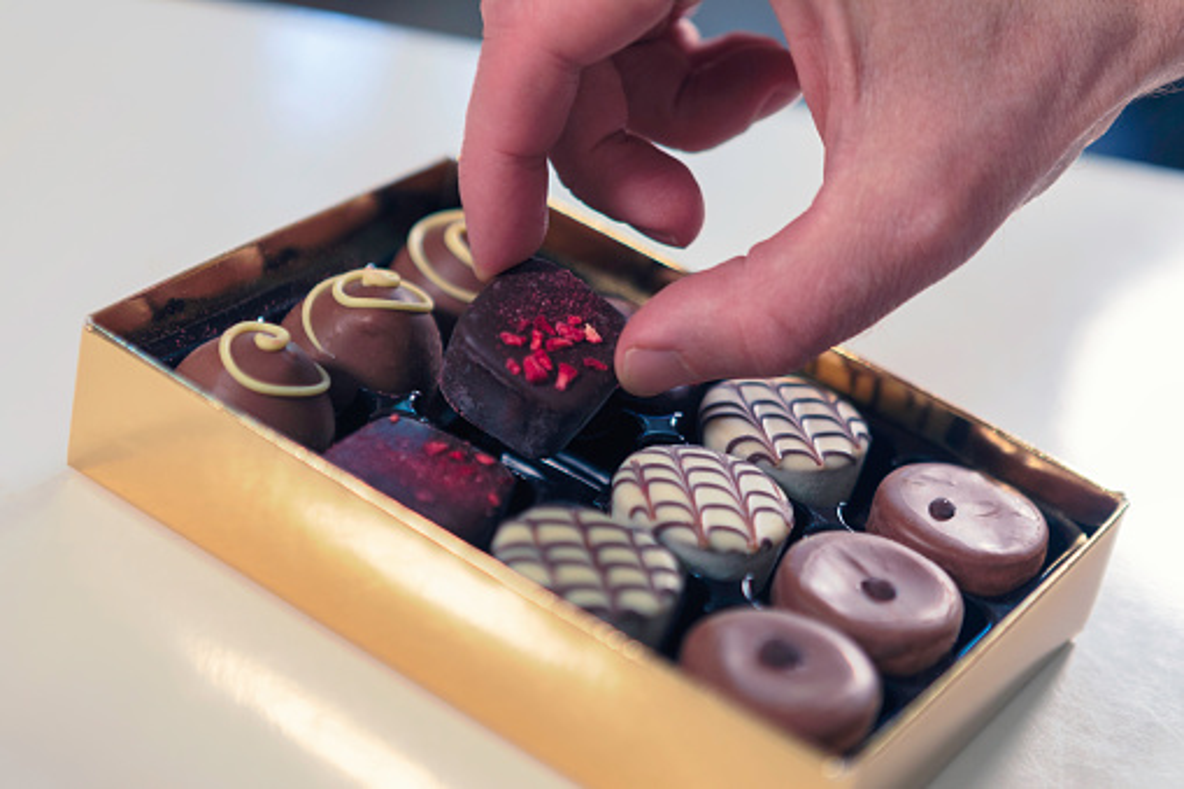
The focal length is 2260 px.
Can you tell me which is farther away, the round chocolate at (787, 673) or the chocolate truffle at (533, 357)?
chocolate truffle
Give me the depth of the striped chocolate at (594, 566). I need it in centimetres. Roughly is fine. Number only.
33
depth from camera for pixel (540, 431)
I need it in centimetres. Roughly is fine. Number only.
36
What depth does the camera see pixel (54, 636) at in centimetres? Roughly is fine. Number only.
33
If I'm looking through this camera, how far away is pixel (1122, 585) in centimetres? Roughly is fine. Number only.
38
How far is the chocolate truffle at (533, 357) to the round chocolate at (787, 673) in centimetres? Roughly is fine. Number only.
8
